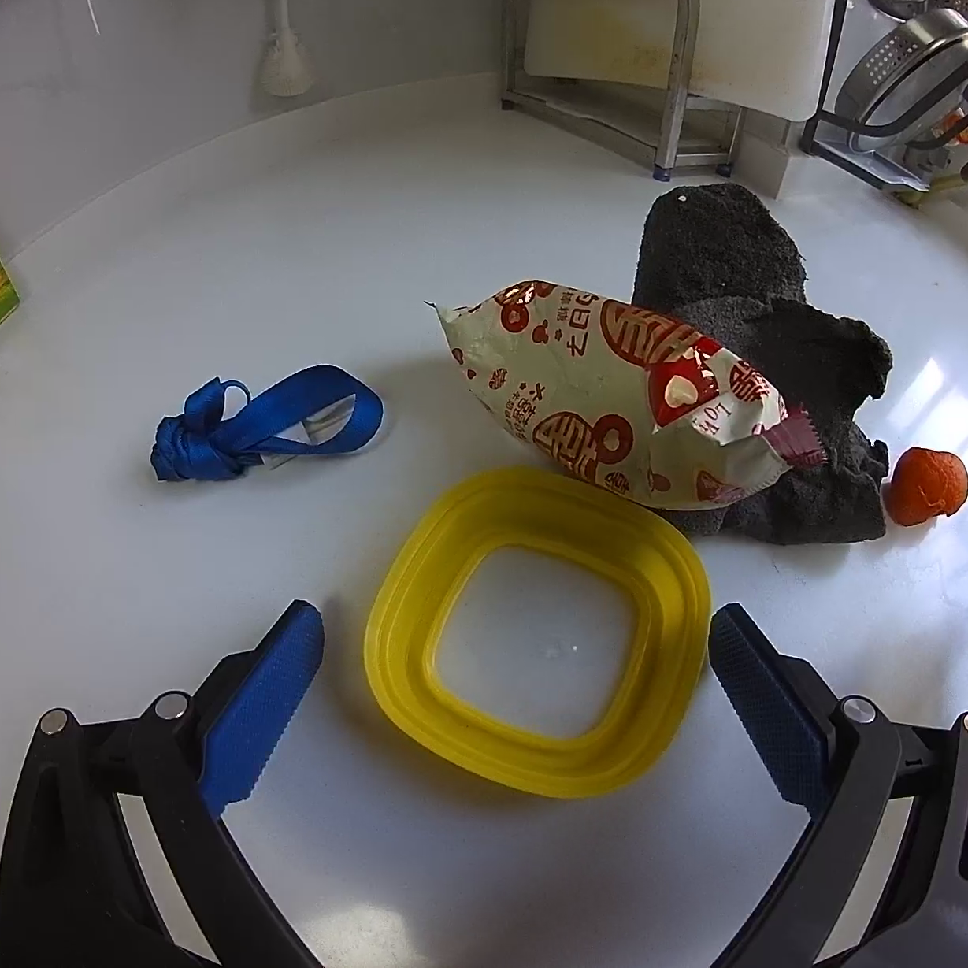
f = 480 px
Suppose you trimmed away the right half of the picture. Would most of the dark rag remain?
no
In a per-half count of items, which half's total, right or left, does the dark rag add to?
right
